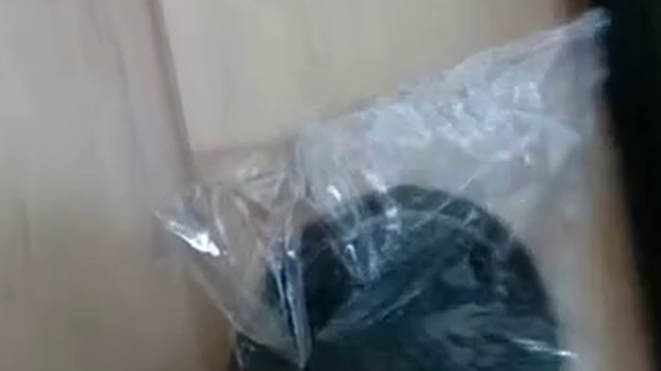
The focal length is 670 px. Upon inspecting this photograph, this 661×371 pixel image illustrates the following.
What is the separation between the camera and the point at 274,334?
0.111 metres

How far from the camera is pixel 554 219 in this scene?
0.485ft

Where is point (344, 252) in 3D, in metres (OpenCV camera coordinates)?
(0.002, 0.012, 0.121)

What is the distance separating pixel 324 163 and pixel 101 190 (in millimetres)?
40

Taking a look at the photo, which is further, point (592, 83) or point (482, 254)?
point (592, 83)

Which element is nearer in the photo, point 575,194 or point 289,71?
point 289,71

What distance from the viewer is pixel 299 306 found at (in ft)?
0.374

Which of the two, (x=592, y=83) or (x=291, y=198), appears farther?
(x=592, y=83)

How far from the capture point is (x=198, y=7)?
0.120 m

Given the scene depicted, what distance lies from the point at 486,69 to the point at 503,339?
0.054m

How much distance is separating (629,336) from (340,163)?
3.13 inches

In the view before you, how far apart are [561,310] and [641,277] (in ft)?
0.079

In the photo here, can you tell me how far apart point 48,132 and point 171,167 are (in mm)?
21

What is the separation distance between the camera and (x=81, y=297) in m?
0.104

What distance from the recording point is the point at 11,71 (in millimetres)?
104

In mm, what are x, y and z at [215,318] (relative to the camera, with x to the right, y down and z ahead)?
(-20, 23, 114)

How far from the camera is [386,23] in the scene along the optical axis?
5.38 inches

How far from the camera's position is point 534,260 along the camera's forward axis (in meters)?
0.143

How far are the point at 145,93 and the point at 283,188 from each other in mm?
29

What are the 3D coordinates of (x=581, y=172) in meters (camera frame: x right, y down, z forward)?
(0.053, -0.002, 0.153)

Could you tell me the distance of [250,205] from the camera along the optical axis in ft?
0.386
